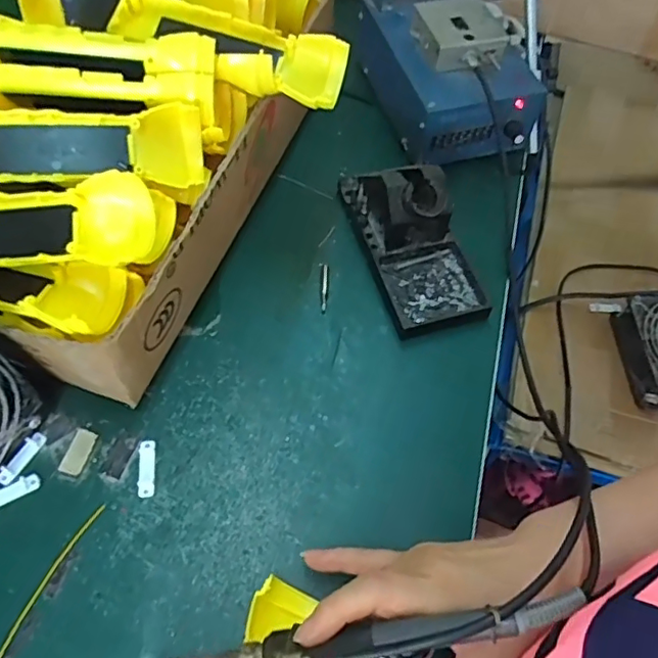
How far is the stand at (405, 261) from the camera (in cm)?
45.0
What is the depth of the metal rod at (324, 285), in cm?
45.9
